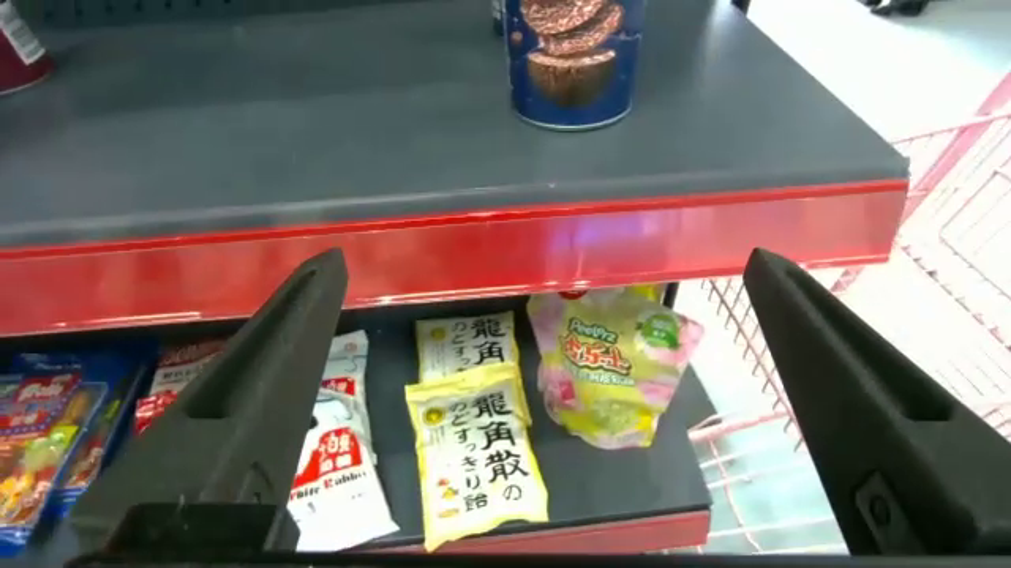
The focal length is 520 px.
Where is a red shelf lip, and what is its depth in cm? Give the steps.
Position in the image: (180, 278)
Edge pixels: (450, 214), (457, 299)
Size in pixels = sqrt((457 - 450)^2 + (299 - 214)^2) = 85 px
True size: about 4.1 cm
Depth = focal length * true size / size in pixels = 520 * 4.1 / 85 = 25.1 cm
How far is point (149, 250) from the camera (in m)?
0.222
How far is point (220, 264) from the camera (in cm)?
22.8
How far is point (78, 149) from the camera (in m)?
0.265
